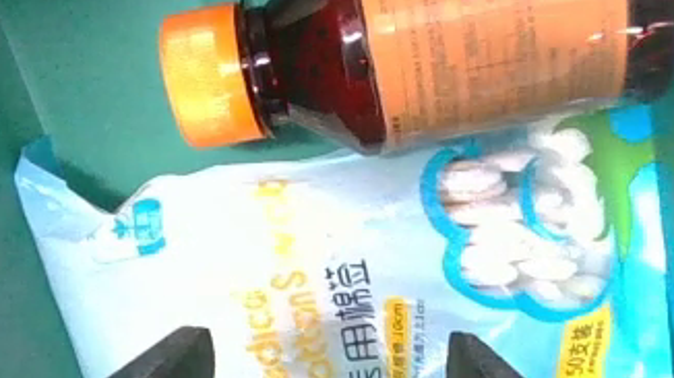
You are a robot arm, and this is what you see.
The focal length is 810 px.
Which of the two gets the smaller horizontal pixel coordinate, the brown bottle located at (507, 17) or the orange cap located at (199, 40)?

the orange cap

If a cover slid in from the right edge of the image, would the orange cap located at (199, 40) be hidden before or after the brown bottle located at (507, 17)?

after

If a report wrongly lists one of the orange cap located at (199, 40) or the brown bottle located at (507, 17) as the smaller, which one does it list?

the brown bottle

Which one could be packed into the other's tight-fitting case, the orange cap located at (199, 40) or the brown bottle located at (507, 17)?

the orange cap

